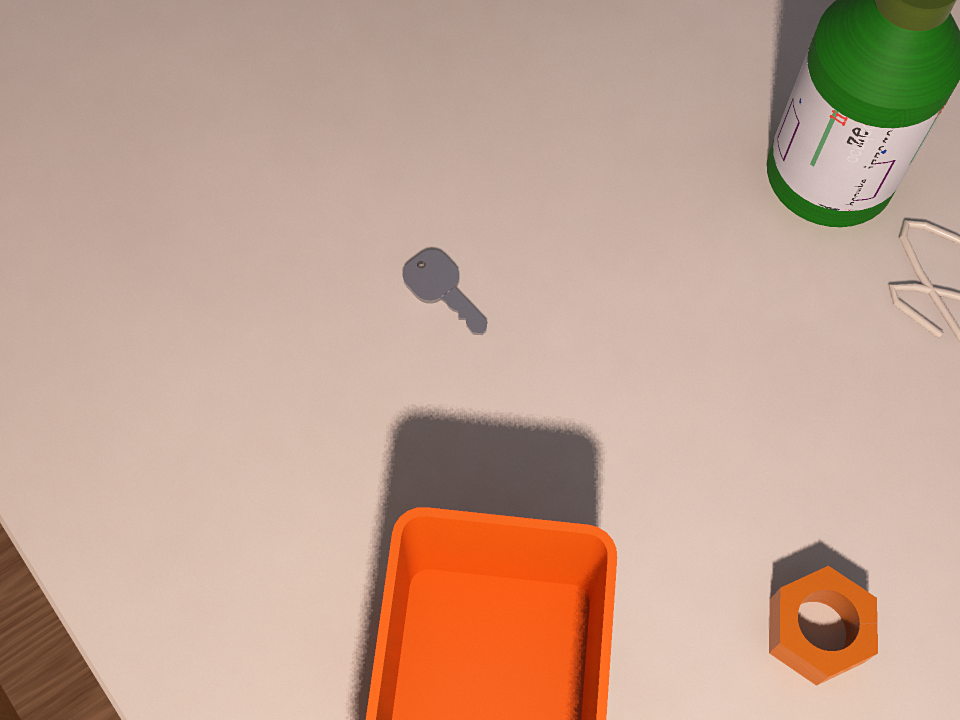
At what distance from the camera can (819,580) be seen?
1.699 ft

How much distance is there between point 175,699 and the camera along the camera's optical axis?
1.695 feet

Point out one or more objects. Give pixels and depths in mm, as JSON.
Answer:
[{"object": "nut", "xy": [848, 608], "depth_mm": 520}]

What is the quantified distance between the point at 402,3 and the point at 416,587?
0.995 ft

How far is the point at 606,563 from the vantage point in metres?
0.465

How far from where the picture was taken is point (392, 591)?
45.6 centimetres

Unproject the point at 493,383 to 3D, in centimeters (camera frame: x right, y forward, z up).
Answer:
(0.6, 57.3, -1.0)

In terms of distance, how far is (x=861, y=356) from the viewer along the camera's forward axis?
22.85 inches

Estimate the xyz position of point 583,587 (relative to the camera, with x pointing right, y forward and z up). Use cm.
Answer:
(4.3, 53.0, -9.3)

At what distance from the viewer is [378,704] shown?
17.43 inches

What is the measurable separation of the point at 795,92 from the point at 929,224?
0.321ft

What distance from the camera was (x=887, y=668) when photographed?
52.4 cm

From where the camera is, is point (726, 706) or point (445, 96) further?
point (445, 96)

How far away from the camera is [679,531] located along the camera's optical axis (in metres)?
0.547

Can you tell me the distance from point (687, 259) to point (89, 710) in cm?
101.2

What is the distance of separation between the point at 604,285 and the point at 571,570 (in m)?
0.144

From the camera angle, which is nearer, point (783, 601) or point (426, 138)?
point (783, 601)

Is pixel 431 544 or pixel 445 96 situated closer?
pixel 431 544
